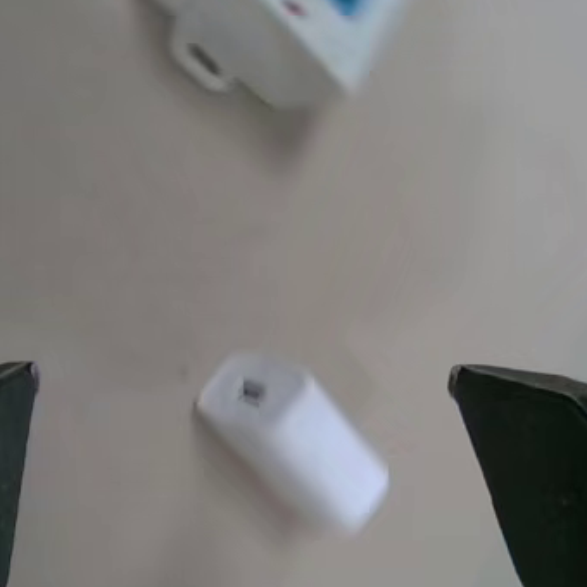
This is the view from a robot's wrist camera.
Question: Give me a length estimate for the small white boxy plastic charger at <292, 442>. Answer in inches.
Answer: 2.6 in

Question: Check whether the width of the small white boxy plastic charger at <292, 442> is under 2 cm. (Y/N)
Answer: N

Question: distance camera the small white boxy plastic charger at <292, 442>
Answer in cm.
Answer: 18.8 cm

